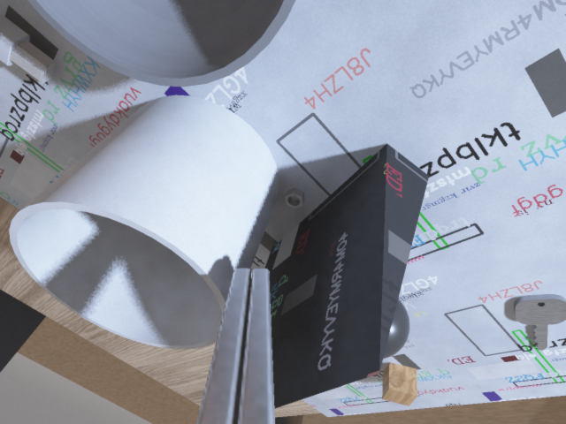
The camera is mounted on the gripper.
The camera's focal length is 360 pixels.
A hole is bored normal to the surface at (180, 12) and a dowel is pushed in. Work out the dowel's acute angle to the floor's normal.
47 deg
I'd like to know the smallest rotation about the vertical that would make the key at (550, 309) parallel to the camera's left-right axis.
67 deg
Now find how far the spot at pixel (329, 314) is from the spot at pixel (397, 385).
200 mm
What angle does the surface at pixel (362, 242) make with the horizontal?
90 deg
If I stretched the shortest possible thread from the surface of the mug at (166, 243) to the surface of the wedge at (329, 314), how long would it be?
18 mm
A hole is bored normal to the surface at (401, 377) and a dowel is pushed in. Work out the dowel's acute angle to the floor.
0 deg
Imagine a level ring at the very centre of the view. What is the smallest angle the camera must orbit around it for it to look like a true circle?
44 deg
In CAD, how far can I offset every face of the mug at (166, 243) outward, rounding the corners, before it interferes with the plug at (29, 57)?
41 mm
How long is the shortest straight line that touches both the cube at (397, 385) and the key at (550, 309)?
89 mm
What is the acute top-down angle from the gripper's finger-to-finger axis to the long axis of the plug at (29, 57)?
39 deg
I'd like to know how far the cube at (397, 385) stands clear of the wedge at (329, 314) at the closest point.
124 mm
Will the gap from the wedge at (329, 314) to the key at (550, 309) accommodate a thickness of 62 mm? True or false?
True
